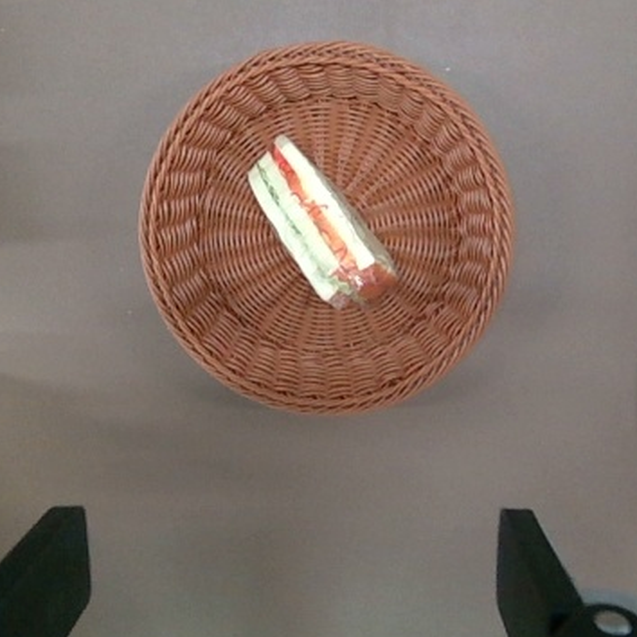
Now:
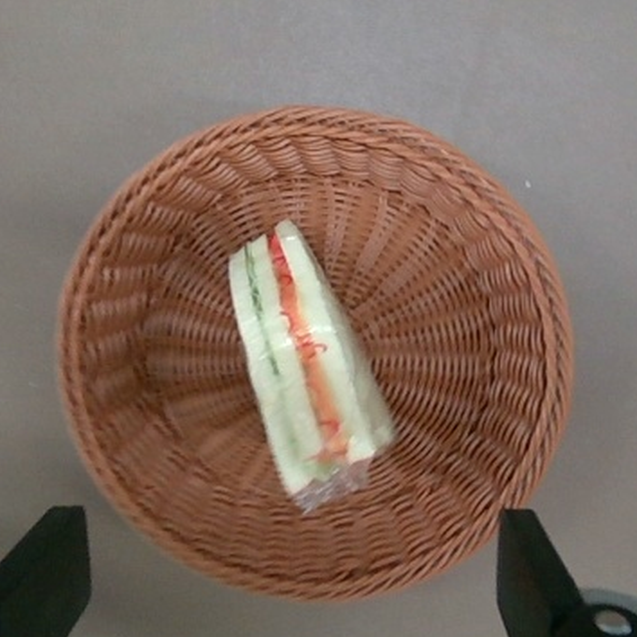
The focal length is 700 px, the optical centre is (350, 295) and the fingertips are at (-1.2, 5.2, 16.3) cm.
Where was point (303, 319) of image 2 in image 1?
[307, 192]
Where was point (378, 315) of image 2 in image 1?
[364, 189]
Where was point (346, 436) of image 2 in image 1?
[353, 255]
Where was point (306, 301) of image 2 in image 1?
[307, 180]
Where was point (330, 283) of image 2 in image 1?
[323, 172]
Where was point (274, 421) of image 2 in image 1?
[304, 260]
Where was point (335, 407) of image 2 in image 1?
[342, 240]
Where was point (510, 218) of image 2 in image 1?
[434, 88]
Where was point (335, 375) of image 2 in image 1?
[338, 222]
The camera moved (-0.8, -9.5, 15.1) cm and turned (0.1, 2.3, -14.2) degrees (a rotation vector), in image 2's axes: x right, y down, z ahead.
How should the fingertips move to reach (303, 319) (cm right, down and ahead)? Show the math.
In image 1: (307, 192)
Lens distortion: small
Corrected for the turn = (307, 192) rotated by (-0.1, -2.3, 14.2) degrees = (306, 182)
Shift in y = 182 − 319 = -137 px
Pixels from centre = 182 − 295 = -113 px
Depth = (focal length × move down − pixels from centre × move ahead) ÷ shift = (700 × (-9.5) − (-113) × 15.1) ÷ (-137) = (-6650 − (-1706.3)) ÷ (-137) = -4943.7 ÷ (-137) = 36.1 cm
Right of the camera = (x − centre x) × depth ÷ focal length = (303 − 350) × 36.1 ÷ 700 = -2.4 cm
Down from the camera = (y − centre y) × depth ÷ focal length = (319 − 295) × 36.1 ÷ 700 = 1.2 cm
Offset = (right, down, depth) − fingertips = (-2.4, 1.2, 36.1) − (-1.2, 5.2, 16.3) = (-1.2, -4.0, 19.8) cm
Would the fingertips close on that exact spot? no
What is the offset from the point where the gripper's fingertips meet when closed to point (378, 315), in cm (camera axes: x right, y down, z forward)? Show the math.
In image 1: (364, 189)
Lens distortion: small
Corrected for the turn = (364, 189) rotated by (-0.1, -2.3, 14.2) degrees = (362, 194)
Shift in y = 194 − 315 = -121 px
Pixels from centre = 194 − 295 = -101 px
Depth = (focal length × move down − pixels from centre × move ahead) ÷ shift = (700 × (-9.5) − (-101) × 15.1) ÷ (-121) = (-6650 − (-1525.1)) ÷ (-121) = -5124.9 ÷ (-121) = 42.4 cm
Right of the camera = (x − centre x) × depth ÷ focal length = (378 − 350) × 42.4 ÷ 700 = 1.7 cm
Down from the camera = (y − centre y) × depth ÷ focal length = (315 − 295) × 42.4 ÷ 700 = 1.2 cm
Offset = (right, down, depth) − fingertips = (1.7, 1.2, 42.4) − (-1.2, 5.2, 16.3) = (2.9, -4.0, 26.1) cm
Would the fingertips close on that exact spot? no
